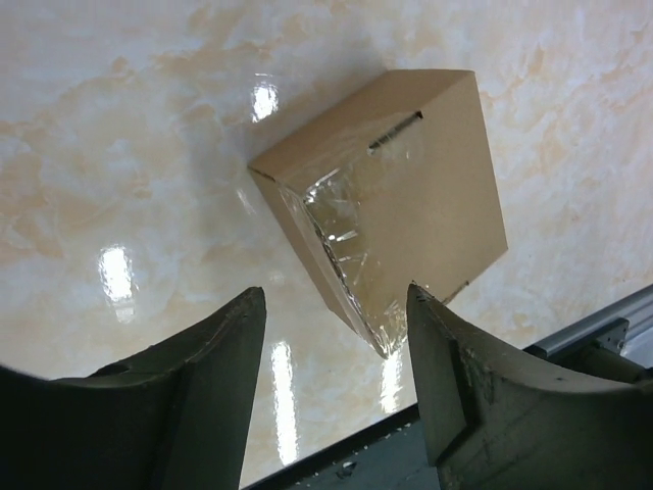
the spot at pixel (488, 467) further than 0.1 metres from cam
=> no
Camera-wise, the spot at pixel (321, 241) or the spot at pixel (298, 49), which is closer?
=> the spot at pixel (321, 241)
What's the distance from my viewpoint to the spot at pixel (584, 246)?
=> ~0.418 metres
